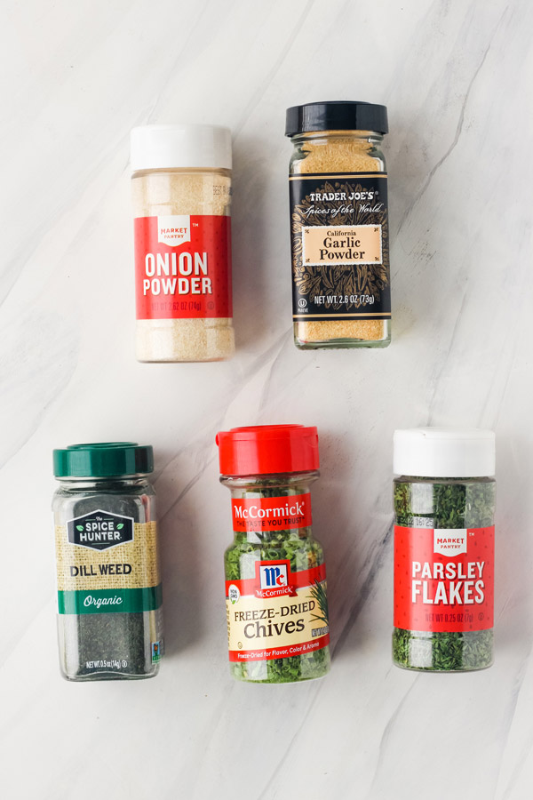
The true width of the spice jar at pixel (x=274, y=556) is 4.3 cm.
The z-distance from the camera to the red plastic cap at pixel (x=267, y=450) is 54.2 cm.
A ruler laid along the green plastic cap at pixel (x=103, y=460) would read about 4.4 cm.
In real life, the black screw-on lid is about 4.4 cm long.
Measured in 3D, the distance from the green plastic cap at pixel (x=103, y=460) to the black screw-on lid at pixel (x=336, y=117) is 18.3 cm.
From the look of it, the black screw-on lid is 55.0 cm from the camera.
The spice jar at pixel (x=274, y=556) and the white plastic cap at pixel (x=444, y=452) sit about 8.7 cm from each other.
